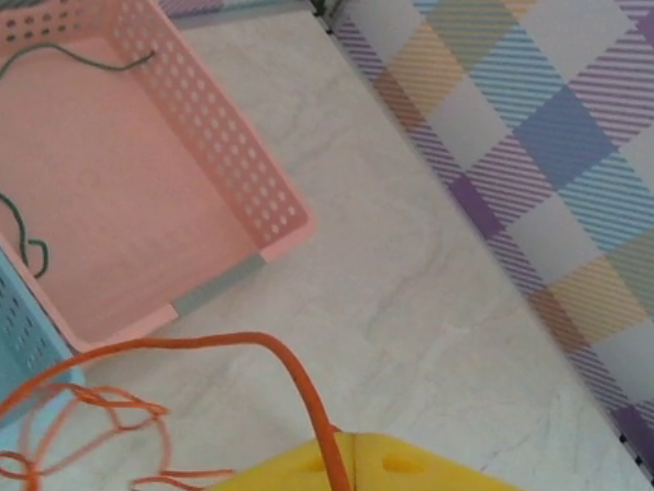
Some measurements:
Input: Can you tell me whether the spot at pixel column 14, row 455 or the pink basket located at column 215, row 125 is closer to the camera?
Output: The spot at pixel column 14, row 455 sits closer.
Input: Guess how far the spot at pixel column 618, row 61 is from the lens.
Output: About 57.8 centimetres.
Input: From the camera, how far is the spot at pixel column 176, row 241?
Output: The camera is 50.6 centimetres from the spot at pixel column 176, row 241.
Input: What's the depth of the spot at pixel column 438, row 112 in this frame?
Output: I'd say 75.2 centimetres.
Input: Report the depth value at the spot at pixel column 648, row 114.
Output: Looks like 57.6 centimetres.
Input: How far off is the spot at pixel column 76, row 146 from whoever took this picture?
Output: 50.2 centimetres, roughly.
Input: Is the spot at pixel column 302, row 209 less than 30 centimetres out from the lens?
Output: Nope
